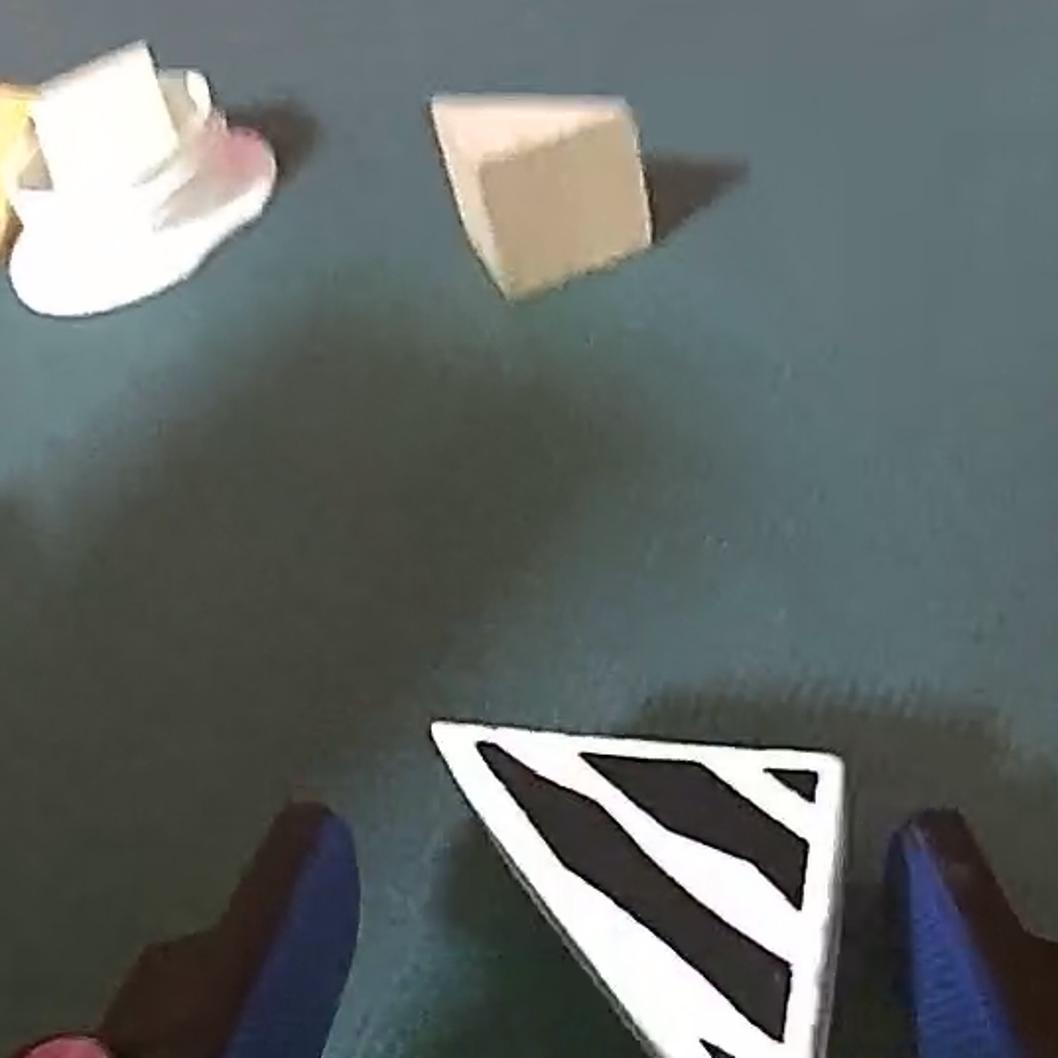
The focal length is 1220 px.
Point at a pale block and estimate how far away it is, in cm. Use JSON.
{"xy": [548, 172], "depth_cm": 19.7}
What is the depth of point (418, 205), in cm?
24.1
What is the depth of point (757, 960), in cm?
9.9
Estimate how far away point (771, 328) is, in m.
0.198
